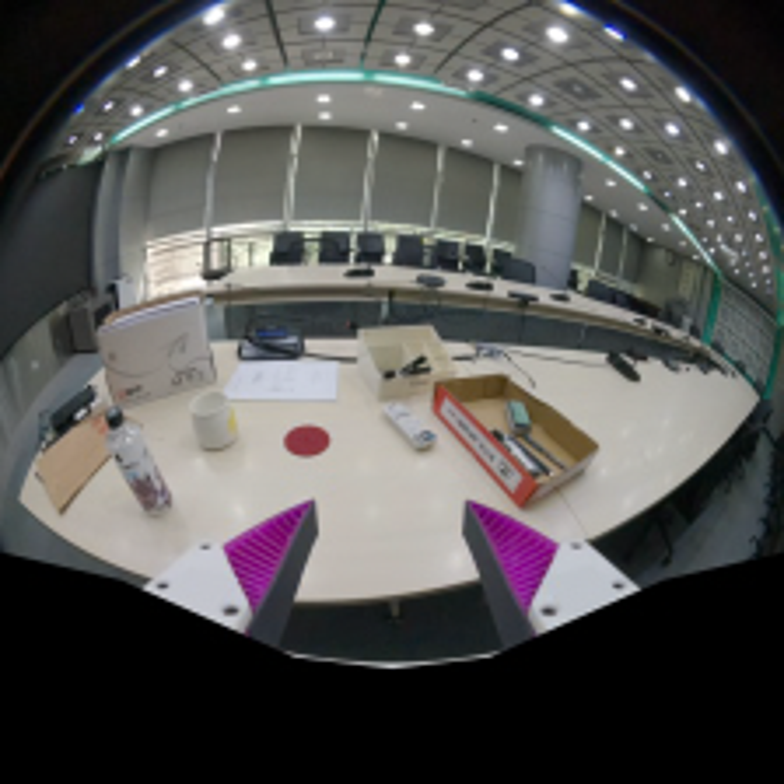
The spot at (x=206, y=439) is 3.0 centimetres above the table.
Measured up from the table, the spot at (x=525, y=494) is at 3.1 centimetres.
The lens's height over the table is 39.3 centimetres.
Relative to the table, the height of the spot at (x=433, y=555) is 0.0 centimetres.
